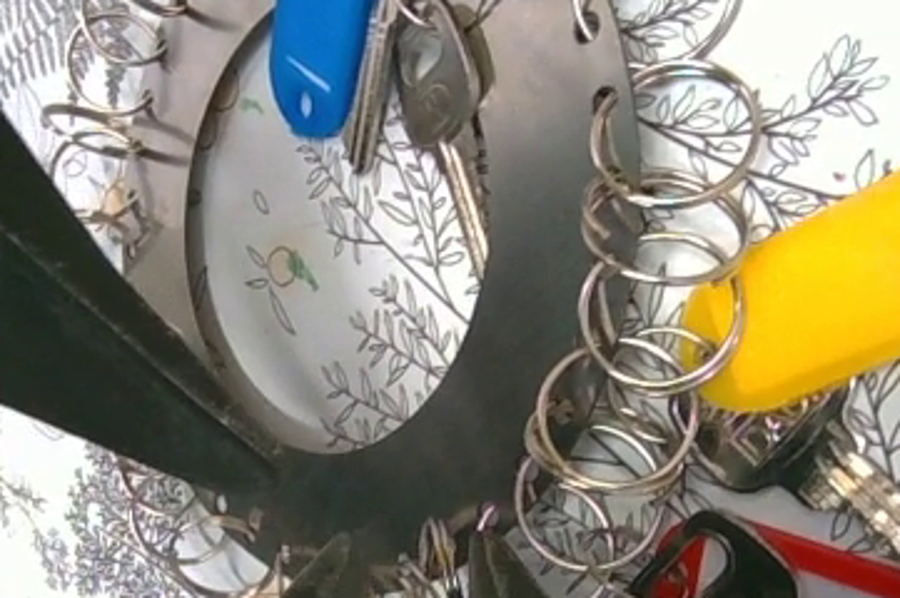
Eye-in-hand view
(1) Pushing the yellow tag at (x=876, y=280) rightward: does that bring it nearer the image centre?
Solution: No.
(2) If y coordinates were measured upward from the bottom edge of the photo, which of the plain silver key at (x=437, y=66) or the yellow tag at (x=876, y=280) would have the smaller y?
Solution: The yellow tag.
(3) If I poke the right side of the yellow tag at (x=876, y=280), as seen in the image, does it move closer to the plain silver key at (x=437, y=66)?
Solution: Yes.
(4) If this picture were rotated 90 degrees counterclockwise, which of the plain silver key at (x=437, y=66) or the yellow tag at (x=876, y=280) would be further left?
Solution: The plain silver key.
